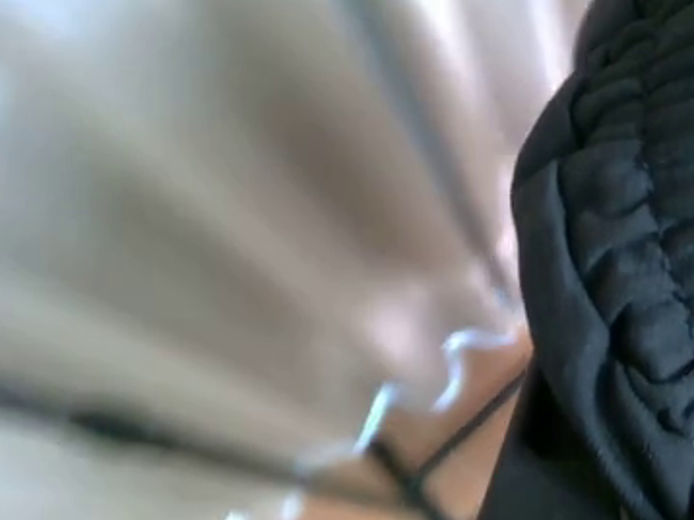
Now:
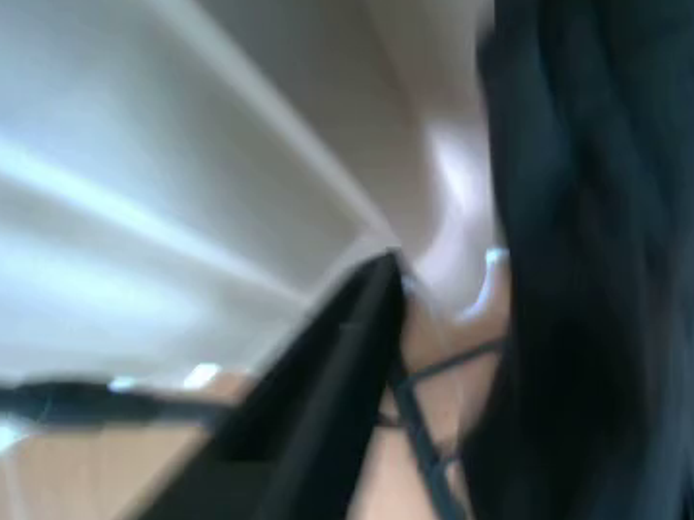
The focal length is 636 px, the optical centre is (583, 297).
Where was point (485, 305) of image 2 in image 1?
[461, 386]
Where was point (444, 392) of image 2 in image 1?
[451, 481]
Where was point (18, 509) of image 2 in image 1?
out of view
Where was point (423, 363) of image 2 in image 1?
[421, 459]
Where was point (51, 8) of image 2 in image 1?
[34, 164]
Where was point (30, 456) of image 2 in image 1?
out of view
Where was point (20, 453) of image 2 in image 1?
out of view
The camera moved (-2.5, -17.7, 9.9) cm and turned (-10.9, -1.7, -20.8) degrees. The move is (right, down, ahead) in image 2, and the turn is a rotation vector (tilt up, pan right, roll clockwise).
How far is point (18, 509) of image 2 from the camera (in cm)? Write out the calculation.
Same point in image 1: out of view, so can't triangulate
Estimated depth ≈ 118.0 cm
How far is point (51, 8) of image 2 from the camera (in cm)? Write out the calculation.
Same point in image 1: (34, 164)
Lens distortion: too large to triangulate
Estimated depth ≈ 38.5 cm
